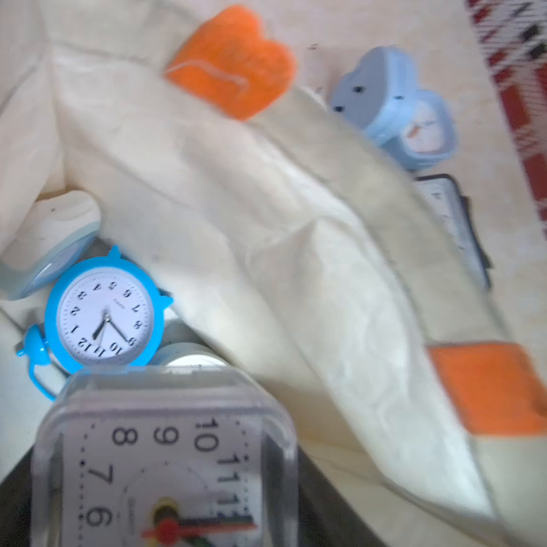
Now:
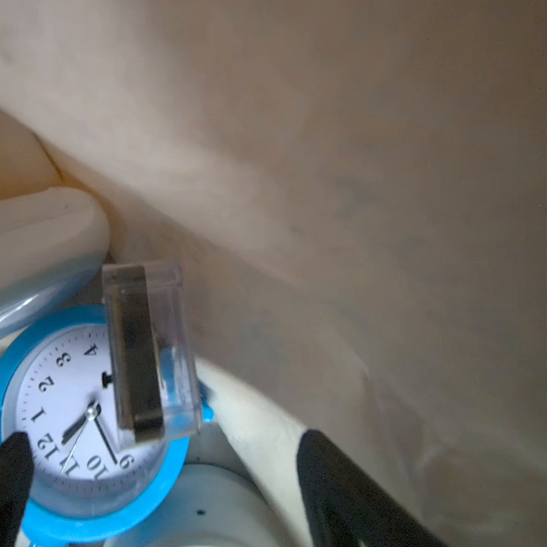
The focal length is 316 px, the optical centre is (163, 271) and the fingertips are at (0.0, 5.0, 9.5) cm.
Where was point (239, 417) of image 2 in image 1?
[187, 302]
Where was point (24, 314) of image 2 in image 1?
[57, 268]
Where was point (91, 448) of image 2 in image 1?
[111, 339]
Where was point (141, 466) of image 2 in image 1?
[140, 342]
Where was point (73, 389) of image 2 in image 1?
[92, 310]
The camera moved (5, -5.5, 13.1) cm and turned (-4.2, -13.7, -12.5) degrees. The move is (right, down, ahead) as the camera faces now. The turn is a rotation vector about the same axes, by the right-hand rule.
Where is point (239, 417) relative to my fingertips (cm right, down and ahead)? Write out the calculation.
Same point in image 1: (187, 302)
Lens distortion: small
Without the rotation = (187, 302) rotated by (4.2, 13.7, 12.5) degrees = (260, 293)
Shift in y = 293 − 417 = -124 px
Pixels from centre = 293 − 271 = 22 px
Depth = (focal length × move down − pixels from centre × move ahead) / shift = (316 × (-5.5) − 22 × 13.1) / (-124) = (-1738 − 288.2) / (-124) = -2026.2 / (-124) = 16.3 cm
Right of the camera ≈ 4.0 cm
Down from the camera ≈ 7.1 cm
From the fingertips = (right, down, depth) − fingertips = (4.0, 7.1, 16.3) − (0.0, 5.0, 9.5) = (4.0, 2.1, 6.8) cm
Between the fingers? no
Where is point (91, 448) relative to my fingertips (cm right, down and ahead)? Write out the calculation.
Same point in image 1: (111, 339)
Lens distortion: small
Without the rotation = (111, 339) rotated by (4.2, 13.7, 12.5) degrees = (176, 310)
Shift in y = 310 − 448 = -138 px
Pixels from centre = 310 − 271 = 39 px
Depth = (focal length × move down − pixels from centre × move ahead) / shift = (316 × (-5.5) − 39 × 13.1) / (-138) = (-1738 − 510.9) / (-138) = -2248.9 / (-138) = 16.3 cm
Right of the camera ≈ -3.7 cm
Down from the camera ≈ 8.6 cm
From the fingertips = (right, down, depth) − fingertips = (-3.7, 8.6, 16.3) − (0.0, 5.0, 9.5) = (-3.7, 3.6, 6.8) cm
Between the fingers? no
